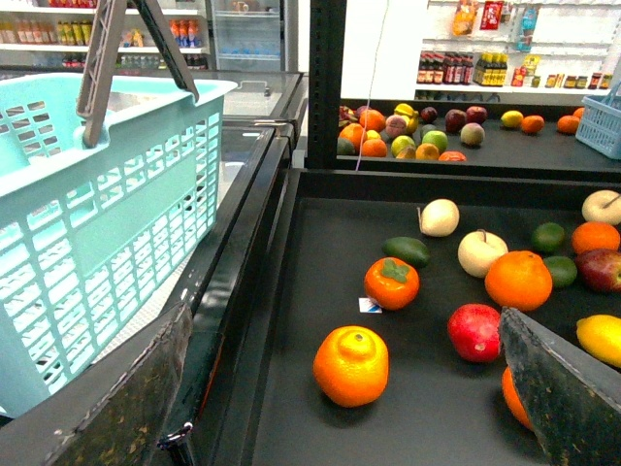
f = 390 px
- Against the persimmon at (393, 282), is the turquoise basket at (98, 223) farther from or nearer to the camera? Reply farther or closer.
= closer
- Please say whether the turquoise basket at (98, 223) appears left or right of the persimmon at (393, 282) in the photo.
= left
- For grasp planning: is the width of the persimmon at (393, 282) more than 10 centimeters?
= No
